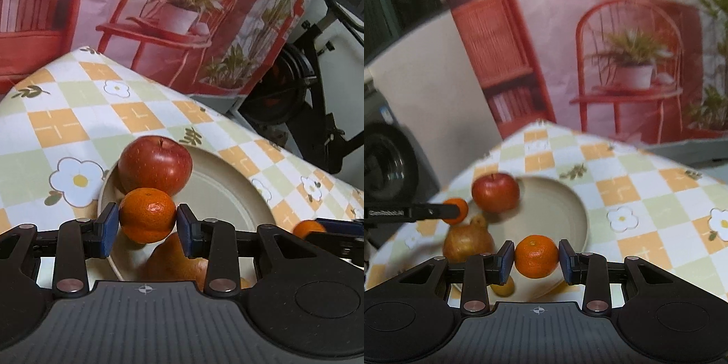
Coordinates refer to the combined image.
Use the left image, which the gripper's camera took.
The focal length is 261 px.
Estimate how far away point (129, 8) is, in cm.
60.7
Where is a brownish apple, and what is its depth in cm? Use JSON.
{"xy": [171, 262], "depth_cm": 15.7}
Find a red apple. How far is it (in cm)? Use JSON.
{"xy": [155, 164], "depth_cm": 20.3}
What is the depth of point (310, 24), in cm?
104.6
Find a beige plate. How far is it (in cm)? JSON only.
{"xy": [224, 187], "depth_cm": 29.0}
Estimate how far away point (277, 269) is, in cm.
6.2
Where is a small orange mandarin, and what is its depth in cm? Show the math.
Pixel: (147, 214)
Edges: (148, 188), (148, 244)
Size in pixels = 244 - 188 = 56 px
True size ≈ 3.4 cm
Distance from the camera = focal length · true size / size in pixels = 261 · 3.4 / 56 = 15.8 cm
